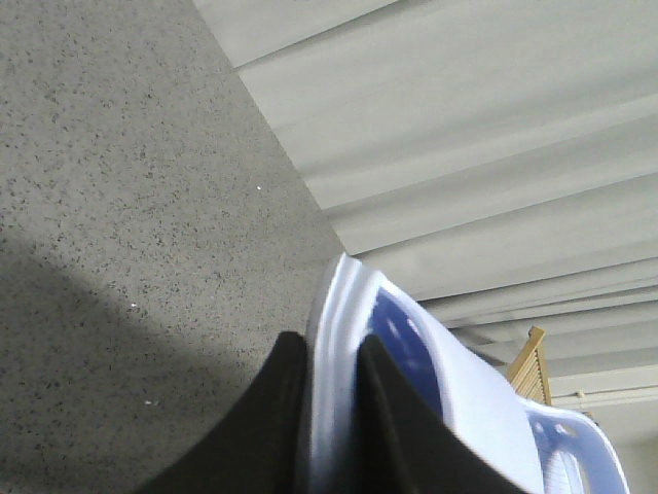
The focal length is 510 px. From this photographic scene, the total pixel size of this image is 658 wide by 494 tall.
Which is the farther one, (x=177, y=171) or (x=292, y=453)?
(x=177, y=171)

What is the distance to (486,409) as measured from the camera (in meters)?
0.144

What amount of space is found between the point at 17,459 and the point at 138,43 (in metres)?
0.296

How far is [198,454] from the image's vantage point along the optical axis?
6.9cm

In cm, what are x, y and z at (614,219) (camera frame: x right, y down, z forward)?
(42.5, -1.0, 76.5)

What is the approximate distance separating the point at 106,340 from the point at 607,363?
3.741 feet

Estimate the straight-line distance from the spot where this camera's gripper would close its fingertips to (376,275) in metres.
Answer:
0.026

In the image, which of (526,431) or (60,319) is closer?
(526,431)

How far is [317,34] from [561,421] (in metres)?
0.429

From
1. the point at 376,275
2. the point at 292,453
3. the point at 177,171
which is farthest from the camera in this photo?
the point at 177,171

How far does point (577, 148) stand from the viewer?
0.659m

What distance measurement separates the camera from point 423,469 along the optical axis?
0.219 feet

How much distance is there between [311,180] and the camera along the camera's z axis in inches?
27.76

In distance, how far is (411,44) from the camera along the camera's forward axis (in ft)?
1.739

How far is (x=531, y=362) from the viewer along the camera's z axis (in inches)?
37.97

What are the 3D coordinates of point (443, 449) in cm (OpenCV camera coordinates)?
(1.6, 3.1, 7.2)

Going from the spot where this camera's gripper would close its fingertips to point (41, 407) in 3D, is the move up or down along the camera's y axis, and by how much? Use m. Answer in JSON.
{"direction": "down", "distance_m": 0.056}

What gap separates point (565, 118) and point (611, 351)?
26.99 inches

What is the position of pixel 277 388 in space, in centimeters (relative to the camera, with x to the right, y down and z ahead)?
(-0.9, 2.8, 8.7)

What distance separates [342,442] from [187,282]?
31.7cm

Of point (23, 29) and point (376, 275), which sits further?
point (23, 29)

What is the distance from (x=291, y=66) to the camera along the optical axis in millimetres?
555

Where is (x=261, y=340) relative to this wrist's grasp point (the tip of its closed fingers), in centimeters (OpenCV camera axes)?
(-6.5, 7.6, 37.0)

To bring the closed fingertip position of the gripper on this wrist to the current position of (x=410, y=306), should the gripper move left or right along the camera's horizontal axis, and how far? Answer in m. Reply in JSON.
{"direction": "right", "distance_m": 0.023}

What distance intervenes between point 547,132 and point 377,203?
0.807ft

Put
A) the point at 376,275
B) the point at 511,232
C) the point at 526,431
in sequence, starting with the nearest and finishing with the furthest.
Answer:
1. the point at 376,275
2. the point at 526,431
3. the point at 511,232

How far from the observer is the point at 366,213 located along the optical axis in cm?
77.4
